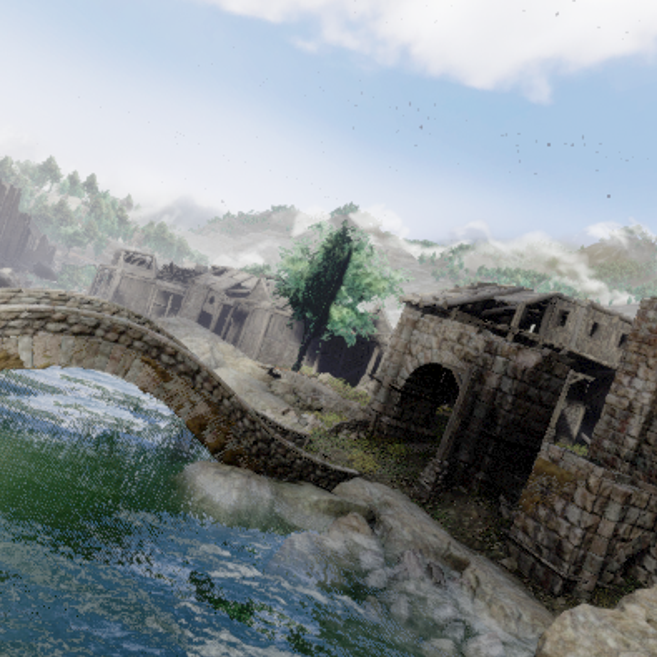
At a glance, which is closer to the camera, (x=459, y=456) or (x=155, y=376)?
(x=155, y=376)

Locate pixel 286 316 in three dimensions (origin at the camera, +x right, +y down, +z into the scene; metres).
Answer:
(-4.25, -1.13, 50.47)

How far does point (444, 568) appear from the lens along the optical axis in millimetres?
16505

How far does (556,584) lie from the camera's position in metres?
16.0

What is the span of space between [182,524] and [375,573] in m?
5.42

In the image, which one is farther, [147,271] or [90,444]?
[147,271]

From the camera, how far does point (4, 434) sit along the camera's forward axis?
1637 cm

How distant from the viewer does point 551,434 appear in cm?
3309

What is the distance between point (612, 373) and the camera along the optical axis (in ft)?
116

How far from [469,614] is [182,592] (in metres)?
7.29

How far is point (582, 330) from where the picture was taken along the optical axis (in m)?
33.4

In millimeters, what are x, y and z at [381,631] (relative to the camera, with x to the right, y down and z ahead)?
(1110, 7010, 13040)

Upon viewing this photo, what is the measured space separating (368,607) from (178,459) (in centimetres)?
860

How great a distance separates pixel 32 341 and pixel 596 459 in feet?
57.3

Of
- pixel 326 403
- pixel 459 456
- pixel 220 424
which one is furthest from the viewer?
pixel 326 403

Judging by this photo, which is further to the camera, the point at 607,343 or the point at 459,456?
the point at 607,343

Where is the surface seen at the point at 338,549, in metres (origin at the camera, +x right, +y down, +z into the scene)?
(0.15, 6.12, 15.29)

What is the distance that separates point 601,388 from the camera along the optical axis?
36247 millimetres

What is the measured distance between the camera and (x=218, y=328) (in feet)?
216

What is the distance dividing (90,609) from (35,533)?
9.37 ft

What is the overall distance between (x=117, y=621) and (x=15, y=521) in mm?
3902

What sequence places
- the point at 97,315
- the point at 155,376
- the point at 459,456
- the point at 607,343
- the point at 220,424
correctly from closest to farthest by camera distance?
the point at 97,315, the point at 155,376, the point at 220,424, the point at 459,456, the point at 607,343

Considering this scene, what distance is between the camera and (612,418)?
18567 millimetres
